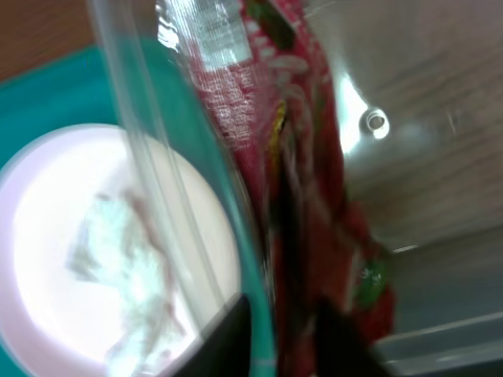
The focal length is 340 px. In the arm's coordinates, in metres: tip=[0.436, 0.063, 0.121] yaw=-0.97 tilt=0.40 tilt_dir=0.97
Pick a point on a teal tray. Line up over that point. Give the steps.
Teal tray: pixel (58, 97)
Going straight down, the gripper lands at: (311, 232)
Offset right in the image ≈ -0.177 m
Offset up in the image ≈ 0.086 m
Image right, in the arm's axes = (cos(yaw), sin(yaw)) = (cos(-0.97), sin(-0.97)) = (0.565, -0.825)
Image up, in the arm's axes = (-sin(yaw), cos(yaw)) = (0.825, 0.565)
Move = offset right × image right + offset up × image up = -0.177 × (0.565, -0.825) + 0.086 × (0.825, 0.565) = (-0.029, 0.195) m
New position = tip + move = (0.436, 0.063) + (-0.029, 0.195) = (0.407, 0.258) m
Length of the move = √((-0.029)² + 0.195²) = 0.197 m
Lined up to begin with (within 0.02 m)? 0.197 ≥ 0.02, so no
